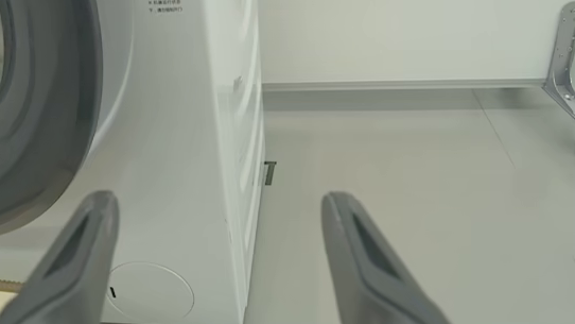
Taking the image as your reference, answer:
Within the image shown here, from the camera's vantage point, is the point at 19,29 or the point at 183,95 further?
the point at 183,95

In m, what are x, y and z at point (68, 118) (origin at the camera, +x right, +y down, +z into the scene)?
(-0.182, -0.037, 0.414)

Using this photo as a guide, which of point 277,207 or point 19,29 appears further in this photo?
point 277,207

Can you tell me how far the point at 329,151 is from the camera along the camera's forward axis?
1070mm

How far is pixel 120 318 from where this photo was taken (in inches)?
24.30

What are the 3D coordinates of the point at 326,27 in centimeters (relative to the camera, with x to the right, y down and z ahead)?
(7.2, -26.7, 108.5)

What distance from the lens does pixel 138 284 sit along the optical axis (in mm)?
583

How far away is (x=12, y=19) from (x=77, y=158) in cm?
12.2

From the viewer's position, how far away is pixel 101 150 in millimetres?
490

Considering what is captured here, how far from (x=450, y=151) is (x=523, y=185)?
15.0cm

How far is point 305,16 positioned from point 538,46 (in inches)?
17.78

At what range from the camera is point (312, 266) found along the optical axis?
30.48 inches

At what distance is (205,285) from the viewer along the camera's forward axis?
0.58 metres

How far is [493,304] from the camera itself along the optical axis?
70.9cm

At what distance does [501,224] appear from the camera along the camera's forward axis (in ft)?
2.80

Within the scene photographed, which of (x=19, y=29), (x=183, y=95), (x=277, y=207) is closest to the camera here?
(x=19, y=29)

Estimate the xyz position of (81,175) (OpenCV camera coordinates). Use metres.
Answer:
(-0.210, 0.013, 0.507)

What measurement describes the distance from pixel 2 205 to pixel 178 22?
239mm

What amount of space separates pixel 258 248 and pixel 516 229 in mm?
388

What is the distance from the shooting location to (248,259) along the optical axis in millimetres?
665

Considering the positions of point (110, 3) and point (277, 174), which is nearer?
point (110, 3)

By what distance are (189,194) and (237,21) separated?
20.5 centimetres

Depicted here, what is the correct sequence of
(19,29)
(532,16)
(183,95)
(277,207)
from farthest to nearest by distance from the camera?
(532,16) → (277,207) → (183,95) → (19,29)
